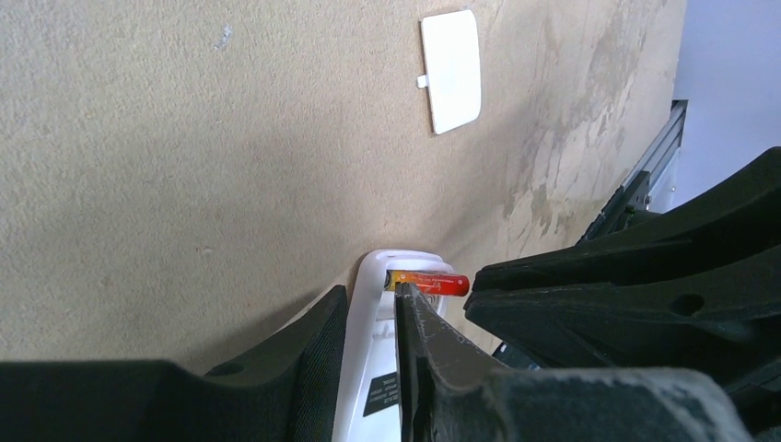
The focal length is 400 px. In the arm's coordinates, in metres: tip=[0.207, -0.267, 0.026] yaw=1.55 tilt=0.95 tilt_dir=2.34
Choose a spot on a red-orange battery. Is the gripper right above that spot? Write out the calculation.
Red-orange battery: at (443, 284)
Going straight down, the gripper lands at: (343, 276)
Offset right in the image: about 0.038 m
Offset up in the image: about -0.008 m
Image right, in the arm's axes = (cos(yaw), sin(yaw)) = (cos(1.55), sin(1.55)) = (0.021, 1.000)
Image up, in the arm's axes = (-sin(yaw), cos(yaw)) = (-1.000, 0.021)
Move = offset right * image right + offset up * image up = 0.038 * (0.021, 1.000) + (-0.008) * (-1.000, 0.021) = (0.009, 0.038) m
Target = tip + move = (0.207, -0.267) + (0.009, 0.038) = (0.216, -0.229) m
Distance to move = sqrt(0.009^2 + 0.038^2) = 0.039 m
Lined up (within 0.02 m)? 0.039 >= 0.02, so no
